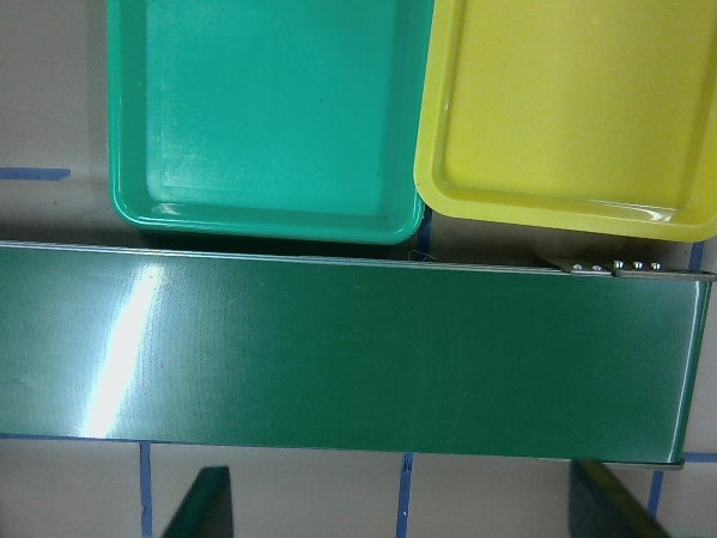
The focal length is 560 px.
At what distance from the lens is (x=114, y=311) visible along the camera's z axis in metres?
0.414

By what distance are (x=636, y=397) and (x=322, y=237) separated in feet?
0.902

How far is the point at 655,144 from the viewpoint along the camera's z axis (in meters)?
0.461

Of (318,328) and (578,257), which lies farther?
(578,257)

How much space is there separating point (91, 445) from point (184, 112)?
314 millimetres

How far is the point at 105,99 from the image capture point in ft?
1.486

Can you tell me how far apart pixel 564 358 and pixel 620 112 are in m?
0.206

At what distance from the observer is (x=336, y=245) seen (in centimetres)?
47.4

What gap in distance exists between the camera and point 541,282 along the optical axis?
1.354 ft

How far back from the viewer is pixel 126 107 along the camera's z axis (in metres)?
0.436

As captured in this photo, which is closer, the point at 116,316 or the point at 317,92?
the point at 116,316

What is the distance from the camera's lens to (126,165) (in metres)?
0.444

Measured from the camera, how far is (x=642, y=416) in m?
0.434

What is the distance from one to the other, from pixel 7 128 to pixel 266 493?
0.390 meters

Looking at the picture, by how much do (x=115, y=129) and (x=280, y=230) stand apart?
0.149 metres

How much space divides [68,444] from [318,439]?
25.0 cm

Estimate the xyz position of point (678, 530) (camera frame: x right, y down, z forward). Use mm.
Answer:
(308, 253, 533)

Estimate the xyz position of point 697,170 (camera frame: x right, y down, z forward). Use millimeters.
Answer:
(280, -82, 461)

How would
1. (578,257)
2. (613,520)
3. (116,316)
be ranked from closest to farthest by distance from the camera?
(613,520), (116,316), (578,257)

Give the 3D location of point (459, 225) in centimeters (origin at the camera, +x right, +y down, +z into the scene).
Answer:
(8.6, -3.7, 47.5)

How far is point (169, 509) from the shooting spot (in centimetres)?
52.3

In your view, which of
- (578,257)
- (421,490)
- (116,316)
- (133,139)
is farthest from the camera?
(421,490)

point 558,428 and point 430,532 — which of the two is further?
point 430,532
